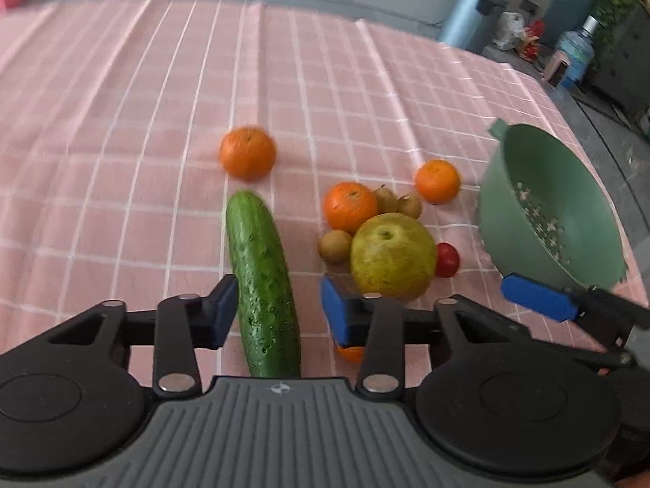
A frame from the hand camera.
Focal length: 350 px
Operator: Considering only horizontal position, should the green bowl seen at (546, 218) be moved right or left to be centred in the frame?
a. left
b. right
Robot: a
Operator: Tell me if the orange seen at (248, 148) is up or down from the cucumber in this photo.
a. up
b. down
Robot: a
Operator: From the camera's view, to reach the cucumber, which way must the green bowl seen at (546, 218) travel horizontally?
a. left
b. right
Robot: a
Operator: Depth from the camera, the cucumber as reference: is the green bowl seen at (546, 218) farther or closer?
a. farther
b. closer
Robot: a
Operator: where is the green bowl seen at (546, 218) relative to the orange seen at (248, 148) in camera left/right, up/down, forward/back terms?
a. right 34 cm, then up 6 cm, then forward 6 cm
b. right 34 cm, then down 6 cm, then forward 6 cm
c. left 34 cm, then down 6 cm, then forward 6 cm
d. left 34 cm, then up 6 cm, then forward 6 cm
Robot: b
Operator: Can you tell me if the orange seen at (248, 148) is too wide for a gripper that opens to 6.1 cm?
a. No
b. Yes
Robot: a
